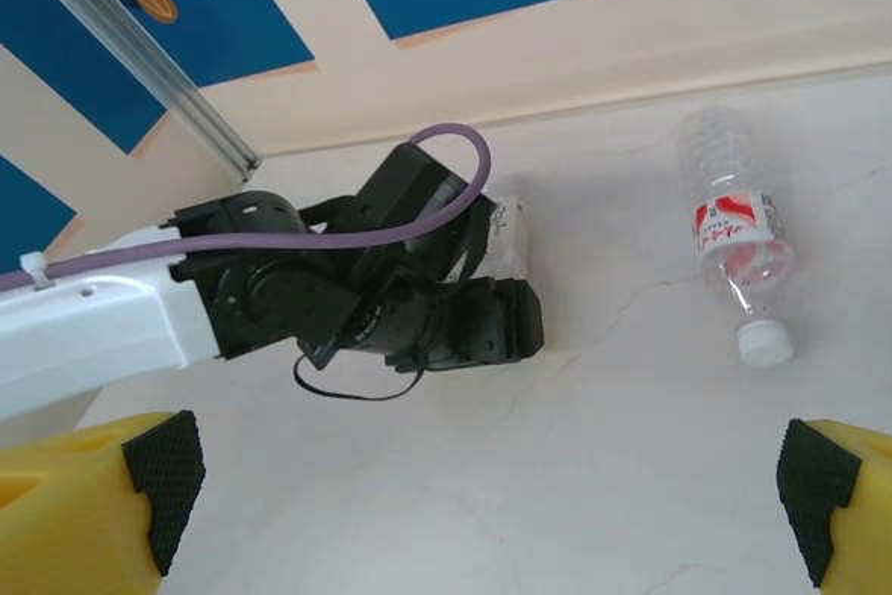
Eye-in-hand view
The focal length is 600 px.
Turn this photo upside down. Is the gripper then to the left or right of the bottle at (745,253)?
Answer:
right
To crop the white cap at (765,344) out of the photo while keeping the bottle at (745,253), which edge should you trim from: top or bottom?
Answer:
bottom
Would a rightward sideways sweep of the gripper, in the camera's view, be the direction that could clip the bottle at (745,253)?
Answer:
yes
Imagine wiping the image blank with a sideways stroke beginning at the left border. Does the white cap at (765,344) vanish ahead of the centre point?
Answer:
no
